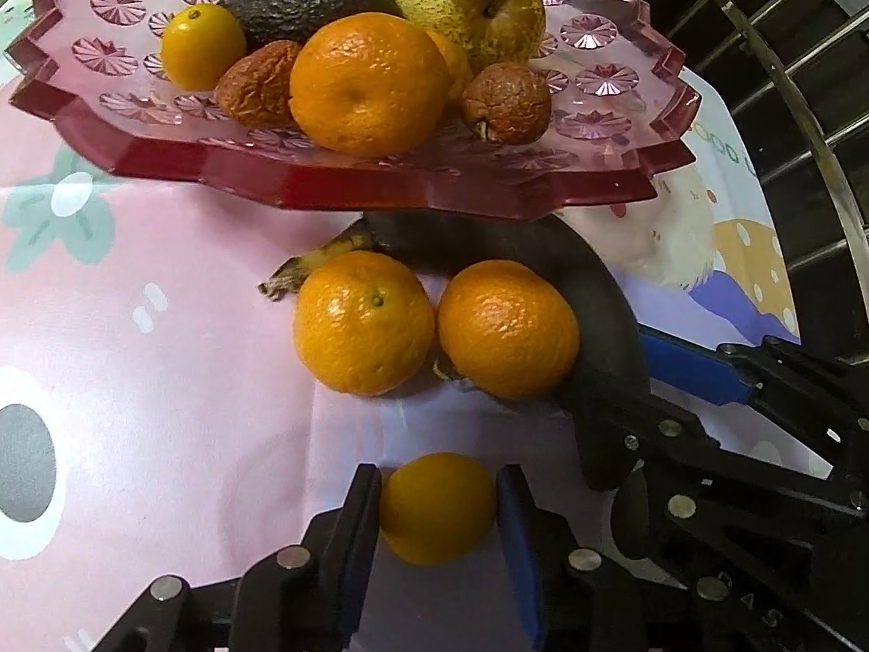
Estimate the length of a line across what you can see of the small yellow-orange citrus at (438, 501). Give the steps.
Real size ~ 3.2 cm
Endpoints: (438, 452), (438, 565)
Apparent size = 565 - 452 = 113 px
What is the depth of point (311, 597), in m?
0.069
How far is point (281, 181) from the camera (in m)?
0.068
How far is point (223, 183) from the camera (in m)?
0.068
